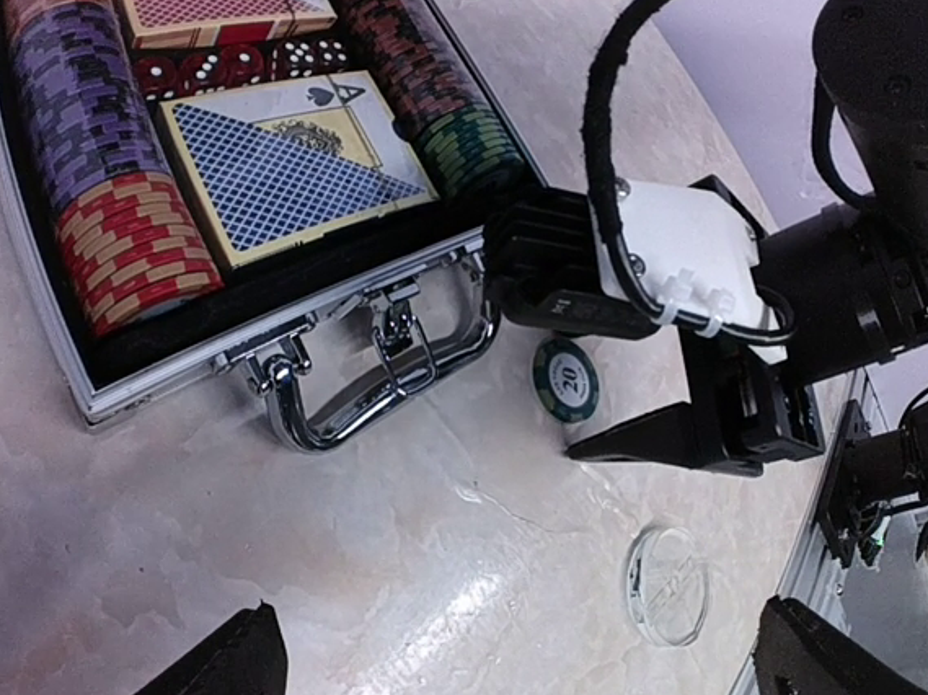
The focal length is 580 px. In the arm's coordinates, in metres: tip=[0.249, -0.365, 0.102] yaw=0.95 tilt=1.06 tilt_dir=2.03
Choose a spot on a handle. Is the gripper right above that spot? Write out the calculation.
Handle: pixel (416, 364)
Spot straight below the gripper: (323, 621)
Error right in the image ≈ 0.022 m
Error up in the image ≈ 0.088 m
Image right, in the arm's axes = (cos(yaw), sin(yaw)) = (cos(0.95), sin(0.95)) = (0.582, 0.813)
Image up, in the arm's axes = (-sin(yaw), cos(yaw)) = (-0.813, 0.582)
Move = error right × image right + error up × image up = 0.022 × (0.582, 0.813) + 0.088 × (-0.813, 0.582) = (-0.059, 0.069) m
Goal = tip + move = (0.249, -0.365) + (-0.059, 0.069) = (0.190, -0.296) m
Distance to move = √((-0.059)² + 0.069²) = 0.091 m
Lined up (within 0.02 m)? 0.091 ≥ 0.02, so no
